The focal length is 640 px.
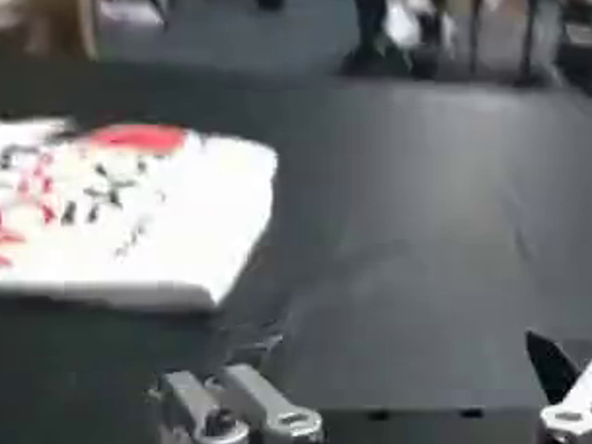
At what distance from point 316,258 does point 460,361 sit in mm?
136

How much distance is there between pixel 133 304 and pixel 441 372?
178 mm

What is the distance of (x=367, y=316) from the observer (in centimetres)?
38.2

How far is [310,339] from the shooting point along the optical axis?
0.36 meters

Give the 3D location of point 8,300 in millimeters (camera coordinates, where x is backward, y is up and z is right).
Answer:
(-383, -44, -160)

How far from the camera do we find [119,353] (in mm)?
344

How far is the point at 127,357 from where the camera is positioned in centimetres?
34.0

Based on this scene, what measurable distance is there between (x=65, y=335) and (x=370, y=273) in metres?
0.19

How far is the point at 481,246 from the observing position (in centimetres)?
46.2

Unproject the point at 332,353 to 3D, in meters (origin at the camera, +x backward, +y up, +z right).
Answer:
(-0.348, -0.071, 0.021)

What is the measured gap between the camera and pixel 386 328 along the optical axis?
1.219 feet

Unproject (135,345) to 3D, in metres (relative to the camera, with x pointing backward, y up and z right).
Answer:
(-0.349, -0.064, -0.082)

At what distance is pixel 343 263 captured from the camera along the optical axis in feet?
1.43

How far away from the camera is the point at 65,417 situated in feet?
0.98

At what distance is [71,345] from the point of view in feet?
1.14
